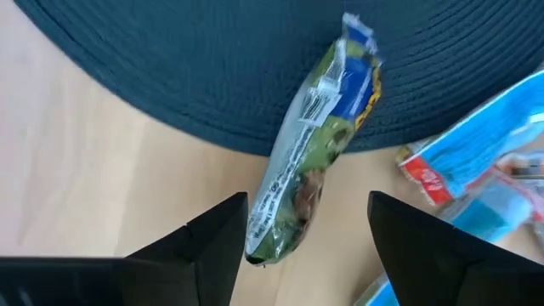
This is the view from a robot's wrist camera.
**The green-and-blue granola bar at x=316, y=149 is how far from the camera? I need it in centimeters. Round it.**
12 centimeters

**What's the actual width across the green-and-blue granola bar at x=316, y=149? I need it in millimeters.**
30 millimeters

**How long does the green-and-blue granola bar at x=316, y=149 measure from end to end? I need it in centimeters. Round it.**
12 centimeters

